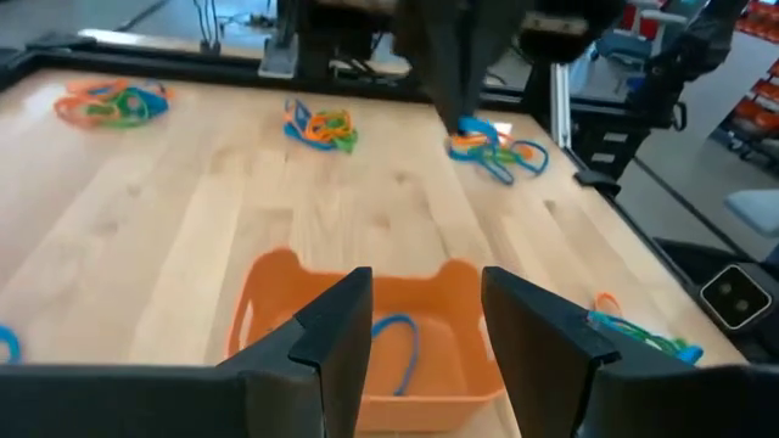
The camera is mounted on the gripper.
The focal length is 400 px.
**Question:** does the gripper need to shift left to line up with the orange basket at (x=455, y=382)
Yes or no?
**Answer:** no

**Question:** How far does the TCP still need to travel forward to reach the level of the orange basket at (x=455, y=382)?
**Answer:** about 11.2 cm

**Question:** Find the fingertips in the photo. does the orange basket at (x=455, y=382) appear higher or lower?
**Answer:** lower

